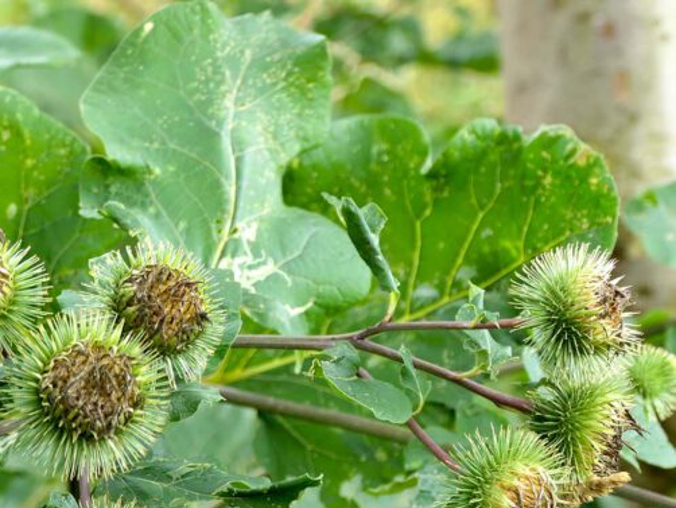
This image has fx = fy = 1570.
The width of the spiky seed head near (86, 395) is 3.7 centimeters.
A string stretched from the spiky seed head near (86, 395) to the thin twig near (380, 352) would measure 8.4 centimeters.
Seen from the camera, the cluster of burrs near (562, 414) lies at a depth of 38.4 centimeters.
